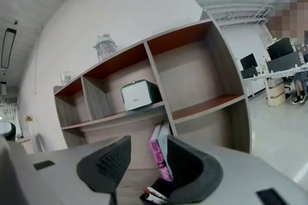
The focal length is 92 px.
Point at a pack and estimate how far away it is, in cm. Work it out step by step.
Pixel: (140, 94)
Edge pixels: (135, 81), (145, 107)
Apparent size = √((145 − 135)² + (107 − 81)²) = 28 px
Physical size ≈ 7.8 cm
Depth = focal length × physical size / apparent size = 92 × 7.8 / 28 = 25.6 cm
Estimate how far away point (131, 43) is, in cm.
44.1
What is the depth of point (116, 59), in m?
0.341
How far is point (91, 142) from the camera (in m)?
0.513
